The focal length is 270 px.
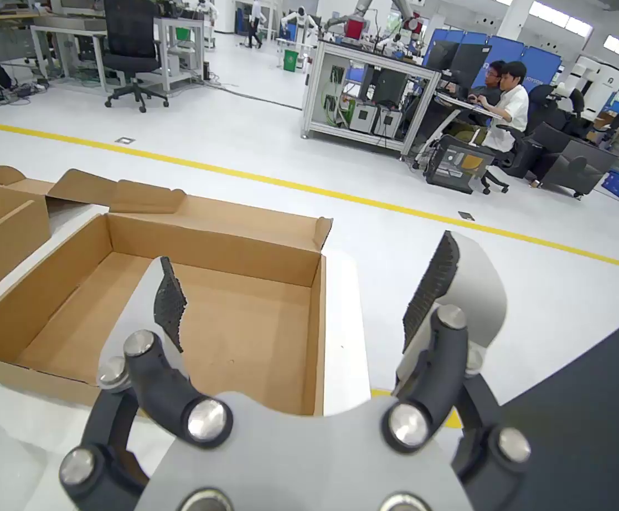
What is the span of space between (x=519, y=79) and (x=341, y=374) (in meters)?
3.464

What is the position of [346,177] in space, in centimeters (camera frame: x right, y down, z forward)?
(31.1, -71.3, 240.7)

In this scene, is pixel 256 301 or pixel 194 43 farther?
pixel 194 43

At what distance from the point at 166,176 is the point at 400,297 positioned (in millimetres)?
1825

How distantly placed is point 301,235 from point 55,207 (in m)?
0.455

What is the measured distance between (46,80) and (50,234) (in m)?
4.311

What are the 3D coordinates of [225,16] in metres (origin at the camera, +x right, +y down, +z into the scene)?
(-1.841, -5.104, 5.236)

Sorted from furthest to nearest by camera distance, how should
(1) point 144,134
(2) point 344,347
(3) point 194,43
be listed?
(3) point 194,43, (1) point 144,134, (2) point 344,347

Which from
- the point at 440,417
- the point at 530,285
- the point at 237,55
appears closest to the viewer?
the point at 440,417

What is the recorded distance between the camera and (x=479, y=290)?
8.6 cm

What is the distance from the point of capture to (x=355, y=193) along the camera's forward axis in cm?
222.7

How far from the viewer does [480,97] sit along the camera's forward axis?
8.117ft

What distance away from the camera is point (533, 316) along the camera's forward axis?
1553 mm

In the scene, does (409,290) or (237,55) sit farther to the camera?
(237,55)

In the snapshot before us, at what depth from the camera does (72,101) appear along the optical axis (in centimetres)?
264.3

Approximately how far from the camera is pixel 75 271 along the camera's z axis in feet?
1.089

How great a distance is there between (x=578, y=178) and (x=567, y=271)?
2406 millimetres

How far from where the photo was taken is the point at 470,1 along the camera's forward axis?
4.729 meters

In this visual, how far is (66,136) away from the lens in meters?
2.112

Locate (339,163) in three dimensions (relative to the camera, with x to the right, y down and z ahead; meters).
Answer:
(0.270, -0.902, 2.591)

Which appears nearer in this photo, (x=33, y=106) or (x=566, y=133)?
(x=33, y=106)

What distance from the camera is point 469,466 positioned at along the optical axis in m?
0.065

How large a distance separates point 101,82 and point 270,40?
14.076 ft
